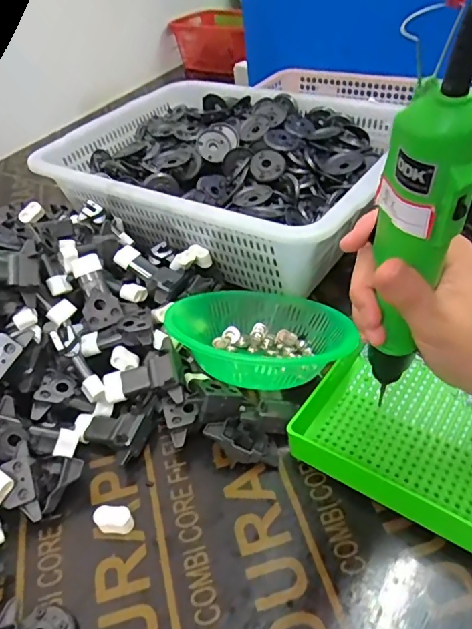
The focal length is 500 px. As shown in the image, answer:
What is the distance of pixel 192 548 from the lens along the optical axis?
1.127 ft

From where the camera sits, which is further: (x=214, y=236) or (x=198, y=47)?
(x=198, y=47)

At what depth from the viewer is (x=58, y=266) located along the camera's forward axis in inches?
17.63

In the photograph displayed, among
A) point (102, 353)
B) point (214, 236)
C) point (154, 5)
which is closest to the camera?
point (102, 353)

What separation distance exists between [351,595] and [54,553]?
0.205m

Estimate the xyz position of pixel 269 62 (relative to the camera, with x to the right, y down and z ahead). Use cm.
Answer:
(5.9, -43.9, 86.4)

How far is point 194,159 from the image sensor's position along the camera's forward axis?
1.900 feet

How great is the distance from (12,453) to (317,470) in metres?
0.231

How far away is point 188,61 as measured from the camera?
1155 mm

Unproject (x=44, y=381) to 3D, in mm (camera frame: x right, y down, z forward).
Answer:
(-159, 56, 413)

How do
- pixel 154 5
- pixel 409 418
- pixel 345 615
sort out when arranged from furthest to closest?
pixel 154 5
pixel 409 418
pixel 345 615

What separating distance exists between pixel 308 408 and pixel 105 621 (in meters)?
0.192

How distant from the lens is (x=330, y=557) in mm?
329

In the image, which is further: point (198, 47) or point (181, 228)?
point (198, 47)

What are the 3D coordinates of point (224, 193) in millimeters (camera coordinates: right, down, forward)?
(-13, -139, 568)

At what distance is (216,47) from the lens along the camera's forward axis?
1120 millimetres

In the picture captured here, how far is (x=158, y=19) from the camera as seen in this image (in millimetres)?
1080

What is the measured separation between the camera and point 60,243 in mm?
458

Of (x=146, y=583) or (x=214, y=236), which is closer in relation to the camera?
(x=146, y=583)

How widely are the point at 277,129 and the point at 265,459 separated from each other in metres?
0.386

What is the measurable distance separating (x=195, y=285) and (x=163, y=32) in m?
0.873

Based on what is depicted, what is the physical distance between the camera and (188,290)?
18.75 inches

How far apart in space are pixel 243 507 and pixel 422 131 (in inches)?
10.87
